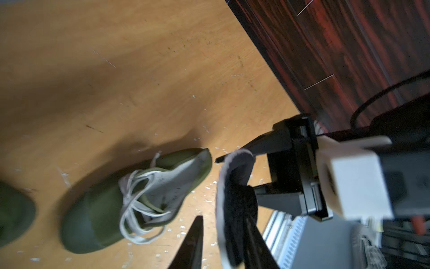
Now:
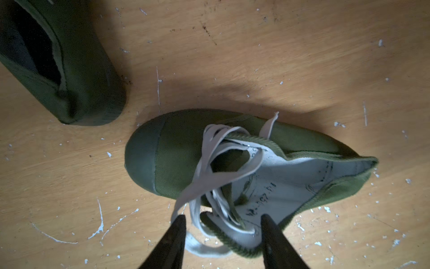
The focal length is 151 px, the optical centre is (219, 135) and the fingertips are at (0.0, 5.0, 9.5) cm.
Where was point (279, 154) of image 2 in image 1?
[164, 171]
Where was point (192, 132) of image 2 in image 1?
[111, 189]
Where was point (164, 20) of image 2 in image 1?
[50, 133]
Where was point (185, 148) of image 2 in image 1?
[110, 200]
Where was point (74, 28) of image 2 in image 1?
out of view
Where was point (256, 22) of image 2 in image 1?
[123, 110]
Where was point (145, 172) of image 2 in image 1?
[87, 239]
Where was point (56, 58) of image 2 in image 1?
out of view
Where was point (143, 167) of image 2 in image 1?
[84, 237]
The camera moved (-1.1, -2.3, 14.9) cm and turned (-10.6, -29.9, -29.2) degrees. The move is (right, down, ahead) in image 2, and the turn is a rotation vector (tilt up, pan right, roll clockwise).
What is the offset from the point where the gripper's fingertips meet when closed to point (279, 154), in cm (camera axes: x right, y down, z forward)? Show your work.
Same point in image 1: (164, 171)
Lens distortion: small
With the camera's turn undone = (164, 171) rotated by (10.6, 29.9, 29.2) degrees = (240, 132)
Parallax in x = 240 - 279 = -39 px
Pixels from centre = 240 - 219 = 21 px
Depth = (focal length * move right - pixels from centre * move ahead) / parallax = (151 * (-1.1) - 21 * 14.9) / (-39) = (-166.1 - 312.9) / (-39) = -479 / (-39) = 12.3 cm
Right of the camera = (x - centre x) * depth / focal length = (279 - 219) * 12.3 / 151 = 4.9 cm
Down from the camera = (y - centre y) * depth / focal length = (154 - 135) * 12.3 / 151 = 1.5 cm
From the fingertips = (right, down, depth) - fingertips = (4.9, 1.5, 12.3) - (0.0, 5.0, 9.5) = (4.9, -3.5, 2.8) cm
Would closing now pinch that exact spot? no
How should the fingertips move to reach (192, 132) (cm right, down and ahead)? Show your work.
Same point in image 1: (111, 189)
Lens distortion: small
With the camera's turn undone = (111, 189) rotated by (10.6, 29.9, 29.2) degrees = (199, 123)
Parallax in y = 123 - 132 = -9 px, too small to triangulate
Depth ~ 15.5 cm
Right of the camera = (x - centre x) * depth / focal length = (192 - 219) * 15.5 / 151 = -2.8 cm
Down from the camera = (y - centre y) * depth / focal length = (132 - 135) * 15.5 / 151 = -0.3 cm
From the fingertips = (right, down, depth) - fingertips = (-2.8, -0.3, 15.5) - (0.0, 5.0, 9.5) = (-2.8, -5.3, 6.0) cm
Would closing now pinch that exact spot? no
